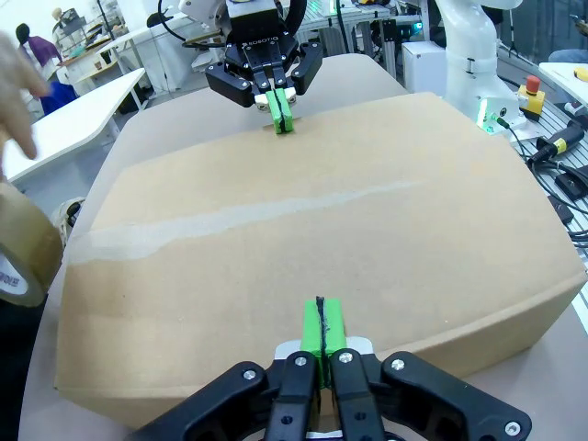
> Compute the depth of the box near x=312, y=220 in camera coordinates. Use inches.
Approximately 8.4 in.
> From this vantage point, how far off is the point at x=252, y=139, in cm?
That's 30.1 cm.
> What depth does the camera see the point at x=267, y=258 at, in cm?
Depth: 20.0 cm.
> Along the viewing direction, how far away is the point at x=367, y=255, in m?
Roughly 0.188 m.
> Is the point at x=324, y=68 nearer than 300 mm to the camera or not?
No
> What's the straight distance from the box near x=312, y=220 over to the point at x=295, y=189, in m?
Roughly 0.035 m.
